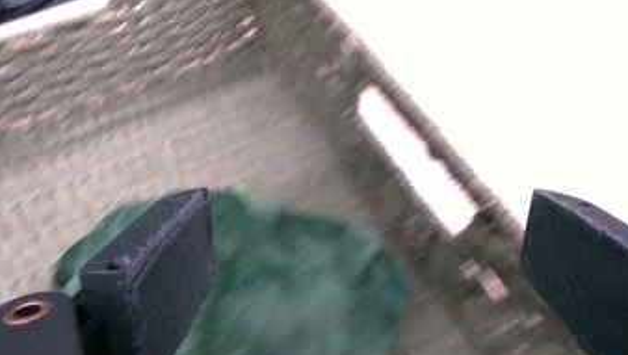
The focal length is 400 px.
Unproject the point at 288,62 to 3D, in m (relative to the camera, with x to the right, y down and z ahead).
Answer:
(-0.017, -0.080, 0.282)

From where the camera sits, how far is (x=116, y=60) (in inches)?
11.31

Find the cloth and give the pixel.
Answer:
(311, 305)

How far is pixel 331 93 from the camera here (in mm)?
231

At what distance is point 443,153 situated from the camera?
0.498ft

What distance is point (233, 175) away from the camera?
0.272 metres

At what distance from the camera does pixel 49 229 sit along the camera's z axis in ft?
0.838

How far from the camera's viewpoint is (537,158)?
0.921ft

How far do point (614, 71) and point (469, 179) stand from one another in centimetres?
27.8

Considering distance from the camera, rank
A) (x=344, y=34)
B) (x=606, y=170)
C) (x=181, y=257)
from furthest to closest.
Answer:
(x=606, y=170)
(x=344, y=34)
(x=181, y=257)

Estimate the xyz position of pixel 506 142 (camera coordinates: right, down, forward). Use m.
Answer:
(0.141, -0.026, 0.289)

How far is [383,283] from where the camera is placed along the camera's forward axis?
22.2cm

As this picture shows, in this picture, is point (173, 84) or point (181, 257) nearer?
point (181, 257)

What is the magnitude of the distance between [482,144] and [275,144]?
0.488 feet

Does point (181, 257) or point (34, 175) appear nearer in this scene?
point (181, 257)

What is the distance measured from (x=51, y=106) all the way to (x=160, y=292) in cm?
27.7

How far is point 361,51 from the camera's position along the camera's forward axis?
176 millimetres

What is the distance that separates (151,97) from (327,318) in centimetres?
20.9
